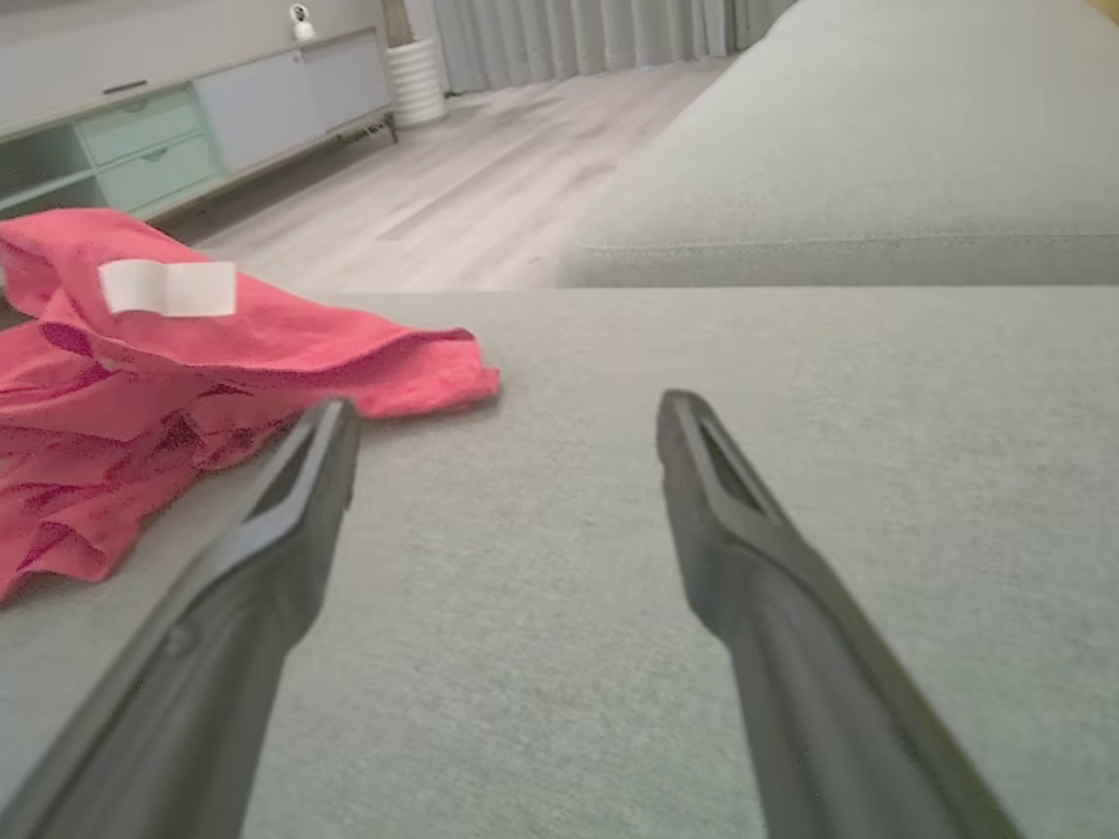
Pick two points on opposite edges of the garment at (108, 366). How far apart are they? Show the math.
Real size ~ 14.9 cm
Endpoints: (37, 215), (171, 500)
Apparent size = sqrt((171 - 37)**2 + (500 - 215)**2) = 315 px
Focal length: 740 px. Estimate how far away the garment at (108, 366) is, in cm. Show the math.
Distance = focal length * real size / apparent size = 740 * 14.9 / 315 = 35.0 cm
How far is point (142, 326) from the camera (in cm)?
32.9
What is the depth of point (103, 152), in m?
2.185
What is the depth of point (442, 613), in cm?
24.7
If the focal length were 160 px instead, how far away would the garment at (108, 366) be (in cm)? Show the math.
Distance = focal length * real size / apparent size = 160 * 14.9 / 315 = 7.6 cm
